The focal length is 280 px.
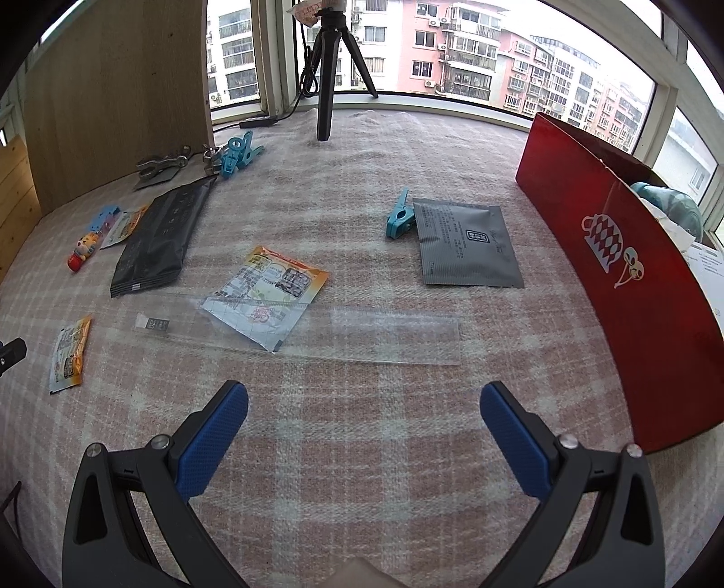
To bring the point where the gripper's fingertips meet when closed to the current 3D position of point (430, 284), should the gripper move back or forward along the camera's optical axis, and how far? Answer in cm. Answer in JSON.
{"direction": "forward", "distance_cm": 4.0}

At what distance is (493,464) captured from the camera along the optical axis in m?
0.106

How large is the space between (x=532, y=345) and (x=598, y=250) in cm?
9.8

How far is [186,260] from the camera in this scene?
179 mm

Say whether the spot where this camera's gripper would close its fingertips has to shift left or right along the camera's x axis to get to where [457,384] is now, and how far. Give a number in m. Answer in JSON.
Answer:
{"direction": "right", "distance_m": 0.047}

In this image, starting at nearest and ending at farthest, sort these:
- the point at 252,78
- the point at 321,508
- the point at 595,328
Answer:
the point at 321,508, the point at 595,328, the point at 252,78

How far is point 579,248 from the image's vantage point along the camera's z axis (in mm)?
173

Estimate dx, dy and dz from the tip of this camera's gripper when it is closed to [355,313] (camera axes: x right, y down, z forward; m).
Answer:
(-0.005, -0.030, 0.026)

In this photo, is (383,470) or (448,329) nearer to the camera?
(383,470)

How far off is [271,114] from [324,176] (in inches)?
9.94

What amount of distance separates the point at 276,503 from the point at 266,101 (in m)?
0.516

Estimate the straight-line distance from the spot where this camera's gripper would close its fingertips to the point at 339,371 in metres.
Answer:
0.015

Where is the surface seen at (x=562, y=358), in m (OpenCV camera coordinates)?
(0.124, 0.036, 0.138)

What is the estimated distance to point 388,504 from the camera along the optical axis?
9.8 cm

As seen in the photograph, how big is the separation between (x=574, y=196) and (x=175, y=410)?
314 millimetres

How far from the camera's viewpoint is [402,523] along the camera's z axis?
9.2 cm

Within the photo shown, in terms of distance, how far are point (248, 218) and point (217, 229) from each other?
2.7 centimetres

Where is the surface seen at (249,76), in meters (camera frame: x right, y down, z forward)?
(-0.202, -0.401, 0.342)

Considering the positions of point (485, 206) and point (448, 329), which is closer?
point (448, 329)

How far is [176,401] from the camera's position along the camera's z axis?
0.119 meters

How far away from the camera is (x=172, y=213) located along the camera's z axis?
198 millimetres

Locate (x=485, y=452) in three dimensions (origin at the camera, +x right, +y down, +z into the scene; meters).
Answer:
(0.058, 0.073, 0.110)

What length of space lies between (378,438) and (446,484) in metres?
0.039

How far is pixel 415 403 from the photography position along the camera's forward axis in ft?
0.413

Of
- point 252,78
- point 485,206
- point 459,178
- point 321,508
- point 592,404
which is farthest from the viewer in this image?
point 252,78

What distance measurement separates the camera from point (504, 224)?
0.631 ft

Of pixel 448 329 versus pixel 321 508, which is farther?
pixel 448 329
